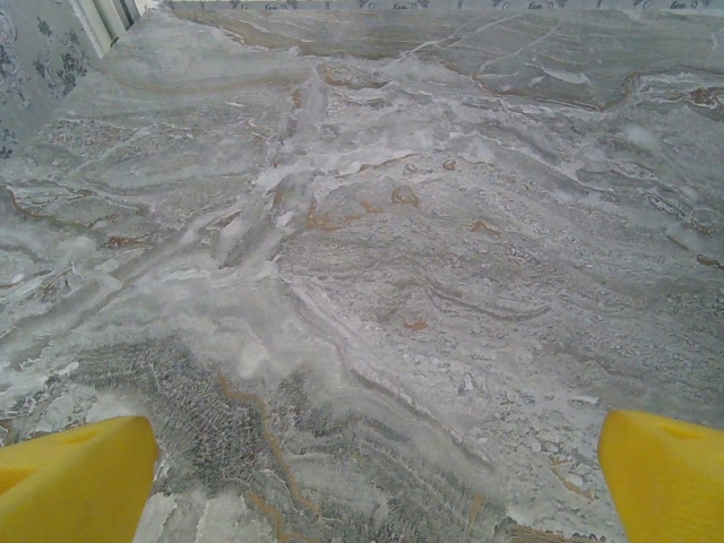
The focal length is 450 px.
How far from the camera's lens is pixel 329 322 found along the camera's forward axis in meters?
0.18

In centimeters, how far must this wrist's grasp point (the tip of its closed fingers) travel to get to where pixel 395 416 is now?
6.7

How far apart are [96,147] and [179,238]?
4.07 inches

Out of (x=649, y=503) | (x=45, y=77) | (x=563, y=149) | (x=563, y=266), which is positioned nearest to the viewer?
(x=649, y=503)

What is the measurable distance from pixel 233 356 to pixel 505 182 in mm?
157

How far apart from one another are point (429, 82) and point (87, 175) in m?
0.21

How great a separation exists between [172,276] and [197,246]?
19 mm

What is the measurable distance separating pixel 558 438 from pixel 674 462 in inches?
3.35

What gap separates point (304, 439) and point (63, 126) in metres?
0.26

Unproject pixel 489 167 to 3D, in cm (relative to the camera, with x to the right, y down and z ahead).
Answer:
(6.5, -5.5, 23.6)

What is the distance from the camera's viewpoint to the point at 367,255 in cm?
20.3

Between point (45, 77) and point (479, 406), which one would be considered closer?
point (479, 406)

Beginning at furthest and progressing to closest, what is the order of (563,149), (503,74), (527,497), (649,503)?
(503,74) → (563,149) → (527,497) → (649,503)

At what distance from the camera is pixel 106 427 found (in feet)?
0.27

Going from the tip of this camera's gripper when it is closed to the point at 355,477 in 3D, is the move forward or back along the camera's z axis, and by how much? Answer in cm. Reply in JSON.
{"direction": "forward", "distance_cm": 5.3}

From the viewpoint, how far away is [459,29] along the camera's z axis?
0.33 m

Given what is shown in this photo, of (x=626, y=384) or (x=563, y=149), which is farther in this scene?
(x=563, y=149)

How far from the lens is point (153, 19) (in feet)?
1.21

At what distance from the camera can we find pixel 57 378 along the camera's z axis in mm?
172

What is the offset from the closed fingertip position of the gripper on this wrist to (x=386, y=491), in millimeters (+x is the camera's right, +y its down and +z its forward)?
(5, 36, 50)

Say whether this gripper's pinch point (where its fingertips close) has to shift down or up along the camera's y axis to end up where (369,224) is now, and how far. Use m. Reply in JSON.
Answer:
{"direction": "up", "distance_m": 0.058}

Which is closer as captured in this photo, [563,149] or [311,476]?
[311,476]

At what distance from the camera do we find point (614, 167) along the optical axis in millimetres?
232

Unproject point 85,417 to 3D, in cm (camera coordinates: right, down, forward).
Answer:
(-10.4, 5.4, 16.2)

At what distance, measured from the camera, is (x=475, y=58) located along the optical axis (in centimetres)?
30.7

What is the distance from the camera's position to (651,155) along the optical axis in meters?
0.24

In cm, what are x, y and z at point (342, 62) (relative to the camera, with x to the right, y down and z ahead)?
(-1.8, -14.7, 31.1)
